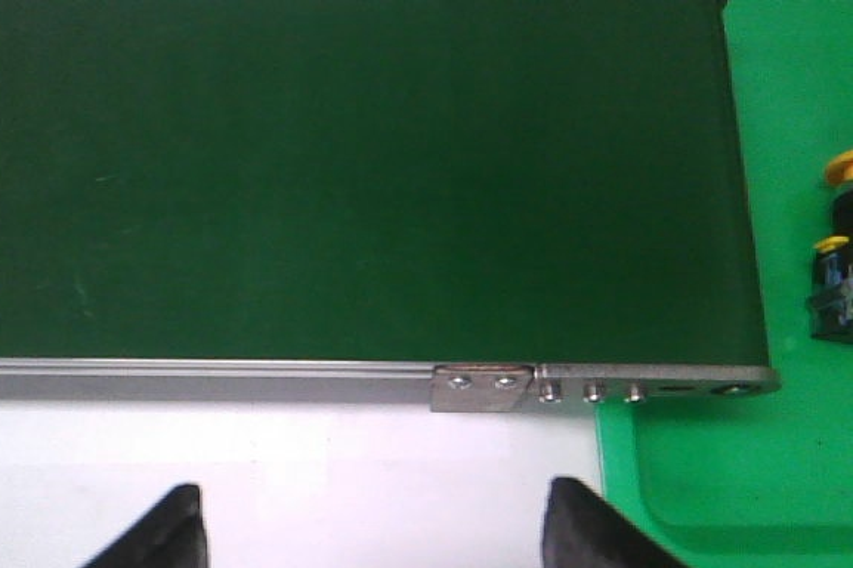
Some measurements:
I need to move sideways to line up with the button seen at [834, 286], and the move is 7.1 inches right.
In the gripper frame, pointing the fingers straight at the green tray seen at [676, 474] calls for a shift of 4.7 inches right and 3.4 inches down.
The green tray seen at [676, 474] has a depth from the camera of 11.7 inches.
